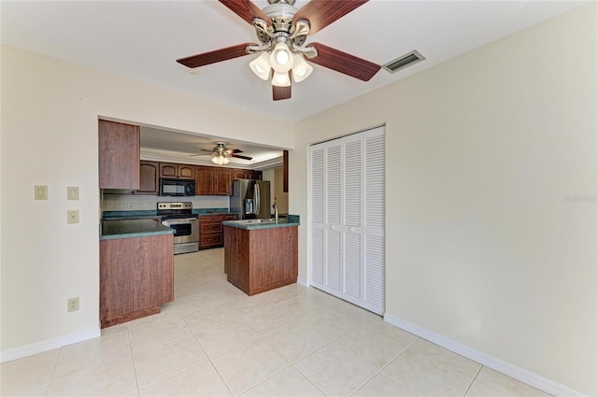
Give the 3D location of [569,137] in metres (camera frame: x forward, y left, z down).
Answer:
(1.47, -1.68, -0.38)

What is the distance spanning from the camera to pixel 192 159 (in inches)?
231

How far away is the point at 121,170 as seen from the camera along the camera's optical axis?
7.84 ft

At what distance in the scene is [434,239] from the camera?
2092 mm

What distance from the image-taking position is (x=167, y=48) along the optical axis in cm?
183

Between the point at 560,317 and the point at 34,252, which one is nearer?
the point at 560,317

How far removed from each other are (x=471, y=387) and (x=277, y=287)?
2.29 metres

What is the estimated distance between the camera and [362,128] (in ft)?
8.80

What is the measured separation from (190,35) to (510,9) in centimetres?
207

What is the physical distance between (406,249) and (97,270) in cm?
288

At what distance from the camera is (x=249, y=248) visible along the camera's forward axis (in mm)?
3066

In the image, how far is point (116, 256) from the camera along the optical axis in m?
2.35

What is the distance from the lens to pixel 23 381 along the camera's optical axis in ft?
5.26

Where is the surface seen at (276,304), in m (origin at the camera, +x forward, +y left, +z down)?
(2.80, 0.27, 1.26)

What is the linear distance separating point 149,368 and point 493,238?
2.71 meters

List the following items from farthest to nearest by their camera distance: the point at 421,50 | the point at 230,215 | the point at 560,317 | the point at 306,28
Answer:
the point at 230,215
the point at 421,50
the point at 560,317
the point at 306,28

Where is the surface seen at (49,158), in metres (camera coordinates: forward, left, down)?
(1.97, 2.07, -0.33)

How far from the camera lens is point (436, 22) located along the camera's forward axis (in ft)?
5.11

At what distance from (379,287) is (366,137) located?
165 cm

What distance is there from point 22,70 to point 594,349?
172 inches

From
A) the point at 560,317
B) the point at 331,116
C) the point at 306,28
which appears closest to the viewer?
the point at 306,28

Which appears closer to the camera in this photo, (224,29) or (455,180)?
(224,29)

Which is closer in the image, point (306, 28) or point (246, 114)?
point (306, 28)
